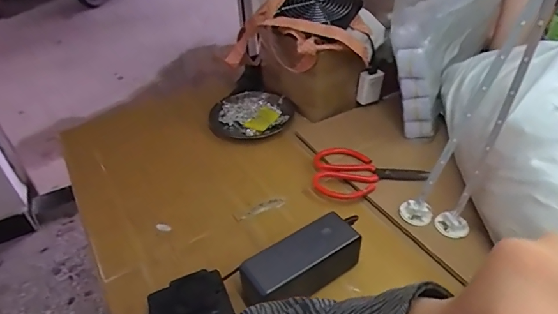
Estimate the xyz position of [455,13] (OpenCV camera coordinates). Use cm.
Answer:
(24.3, -19.7, 54.7)

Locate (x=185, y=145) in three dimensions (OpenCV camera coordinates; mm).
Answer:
(-166, -20, 706)

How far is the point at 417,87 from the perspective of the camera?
588mm

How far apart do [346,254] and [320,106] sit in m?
0.333

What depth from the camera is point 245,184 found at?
69.1cm

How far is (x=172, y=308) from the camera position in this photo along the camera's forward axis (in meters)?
0.375

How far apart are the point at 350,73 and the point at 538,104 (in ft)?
1.009

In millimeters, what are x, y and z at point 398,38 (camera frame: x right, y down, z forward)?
(174, -173, 581)

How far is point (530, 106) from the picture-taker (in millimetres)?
425

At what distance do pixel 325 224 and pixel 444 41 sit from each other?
1.168 ft

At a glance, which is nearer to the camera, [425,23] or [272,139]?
[425,23]

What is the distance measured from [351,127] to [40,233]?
4.794ft

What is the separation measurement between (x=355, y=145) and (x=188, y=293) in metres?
0.403

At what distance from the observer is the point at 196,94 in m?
1.098

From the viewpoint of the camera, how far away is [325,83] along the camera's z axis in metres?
0.662

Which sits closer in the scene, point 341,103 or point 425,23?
point 425,23

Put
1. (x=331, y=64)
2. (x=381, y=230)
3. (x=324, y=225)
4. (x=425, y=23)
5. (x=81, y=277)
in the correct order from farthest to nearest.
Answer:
1. (x=81, y=277)
2. (x=331, y=64)
3. (x=425, y=23)
4. (x=381, y=230)
5. (x=324, y=225)

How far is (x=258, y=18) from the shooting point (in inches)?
25.70

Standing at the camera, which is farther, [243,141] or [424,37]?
[243,141]

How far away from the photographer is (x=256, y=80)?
0.784 metres

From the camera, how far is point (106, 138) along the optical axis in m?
0.637

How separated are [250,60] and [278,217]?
0.358m

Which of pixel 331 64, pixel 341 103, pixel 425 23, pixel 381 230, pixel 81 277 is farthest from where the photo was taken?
pixel 81 277
